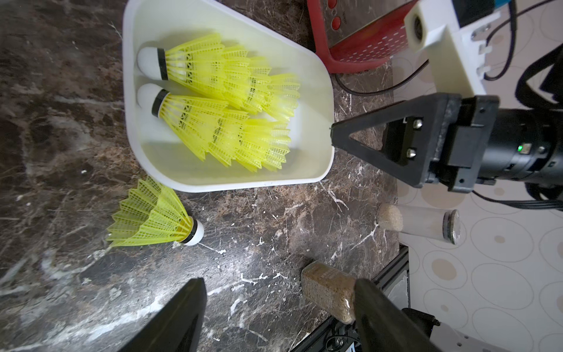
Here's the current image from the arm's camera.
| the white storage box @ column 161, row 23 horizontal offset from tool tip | left: 11 centimeters |
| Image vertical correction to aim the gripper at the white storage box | up |
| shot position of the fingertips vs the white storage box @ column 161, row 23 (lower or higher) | lower |
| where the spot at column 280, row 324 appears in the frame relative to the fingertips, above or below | below |
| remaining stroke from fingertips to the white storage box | 16 centimeters |
